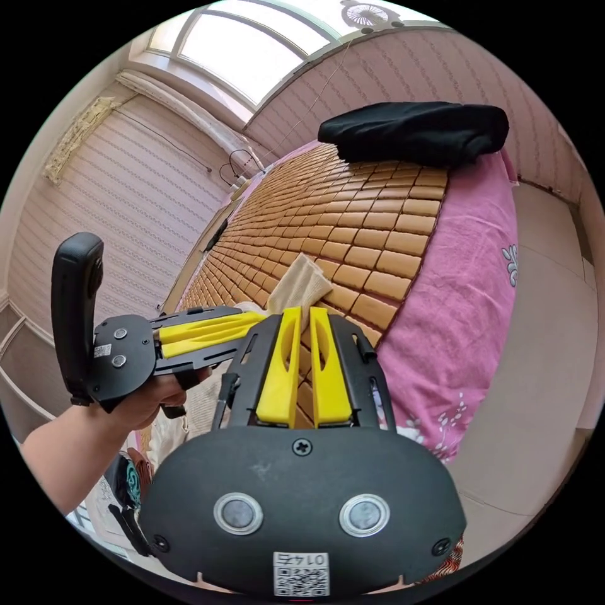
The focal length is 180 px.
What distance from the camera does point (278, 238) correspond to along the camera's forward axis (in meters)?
0.30

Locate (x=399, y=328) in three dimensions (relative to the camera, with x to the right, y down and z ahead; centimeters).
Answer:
(7.2, 1.5, 12.2)

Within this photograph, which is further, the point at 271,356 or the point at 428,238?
the point at 428,238

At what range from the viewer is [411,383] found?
101 mm

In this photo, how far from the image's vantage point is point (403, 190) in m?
0.16

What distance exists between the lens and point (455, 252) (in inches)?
4.28

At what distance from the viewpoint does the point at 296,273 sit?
0.20 metres

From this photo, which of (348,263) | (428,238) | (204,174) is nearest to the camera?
(428,238)

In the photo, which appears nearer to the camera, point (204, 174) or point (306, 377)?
point (306, 377)

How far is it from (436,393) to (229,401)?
4.81 inches

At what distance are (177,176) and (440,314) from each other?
2.02 metres

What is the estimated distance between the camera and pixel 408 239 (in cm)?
13.8

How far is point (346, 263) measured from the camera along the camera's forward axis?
0.587 ft

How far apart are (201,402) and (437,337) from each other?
1.101ft

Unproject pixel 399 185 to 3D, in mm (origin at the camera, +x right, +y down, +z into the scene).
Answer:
(116, -150, 166)

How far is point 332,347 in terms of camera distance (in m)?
0.09

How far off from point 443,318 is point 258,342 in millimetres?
124

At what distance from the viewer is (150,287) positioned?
131.3 cm

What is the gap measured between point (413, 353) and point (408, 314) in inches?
1.18

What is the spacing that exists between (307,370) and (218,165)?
198.2 cm

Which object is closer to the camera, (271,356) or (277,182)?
(271,356)

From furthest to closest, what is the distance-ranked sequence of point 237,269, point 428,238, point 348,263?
point 237,269 > point 348,263 > point 428,238

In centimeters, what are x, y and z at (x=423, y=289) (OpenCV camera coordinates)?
(9.3, -1.5, 11.9)
